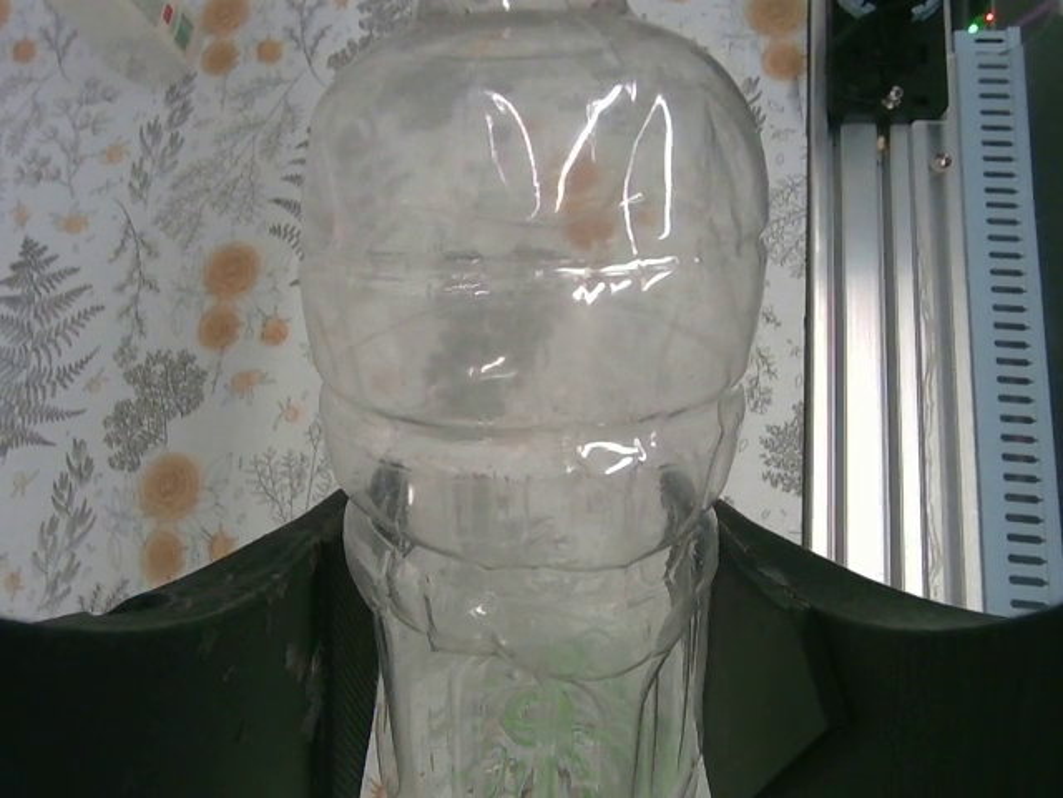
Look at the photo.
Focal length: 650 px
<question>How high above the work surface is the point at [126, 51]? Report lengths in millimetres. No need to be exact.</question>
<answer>25</answer>
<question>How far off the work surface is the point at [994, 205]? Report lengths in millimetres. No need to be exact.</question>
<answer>0</answer>
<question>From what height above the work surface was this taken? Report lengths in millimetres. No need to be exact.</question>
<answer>380</answer>
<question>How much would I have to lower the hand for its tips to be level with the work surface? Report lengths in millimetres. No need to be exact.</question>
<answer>232</answer>
